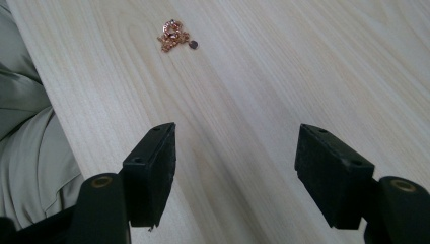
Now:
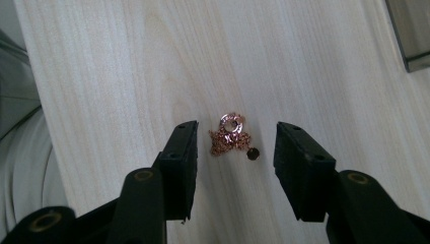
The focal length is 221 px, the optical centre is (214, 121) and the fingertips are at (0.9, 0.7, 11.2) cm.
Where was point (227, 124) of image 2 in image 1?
[169, 28]
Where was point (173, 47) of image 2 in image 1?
out of view
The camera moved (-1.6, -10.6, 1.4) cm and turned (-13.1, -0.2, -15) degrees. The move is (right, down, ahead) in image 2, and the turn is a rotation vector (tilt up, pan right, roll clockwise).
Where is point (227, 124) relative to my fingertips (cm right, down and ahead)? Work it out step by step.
In image 1: (169, 28)
Lens distortion: small
With the camera's turn undone = (169, 28) rotated by (13.1, 0.2, 15) degrees = (200, -49)
Disparity in y = -49 - 124 = -173 px
Pixels from centre = -49 - 121 = -170 px
Depth = (focal length * move down - pixels from centre * move ahead) / disparity = (221 * (-10.6) - (-170) * 1.4) / (-173) = (-2342.6 - (-238)) / (-173) = -2104.6 / (-173) = 12.2 cm
Right of the camera = (x - centre x) * depth / focal length = (227 - 214) * 12.2 / 221 = 0.7 cm
Down from the camera = (y - centre y) * depth / focal length = (124 - 121) * 12.2 / 221 = 0.2 cm
Offset = (right, down, depth) - fingertips = (0.7, 0.2, 12.2) - (0.9, 0.7, 11.2) = (-0.2, -0.5, 1.0) cm
Between the fingers? maybe
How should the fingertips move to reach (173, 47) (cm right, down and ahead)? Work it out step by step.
In image 1: out of view, so can't triangulate
Depth ~ 12.1 cm
Right of the camera = (x - centre x) * depth / focal length = (173 - 214) * 12.1 / 221 = -2.2 cm
Down from the camera = (y - centre y) * depth / focal length = (47 - 121) * 12.1 / 221 = -4.1 cm
Offset = (right, down, depth) - fingertips = (-2.2, -4.1, 12.1) - (0.9, 0.7, 11.2) = (-3.1, -4.8, 0.9) cm
Between the fingers? no
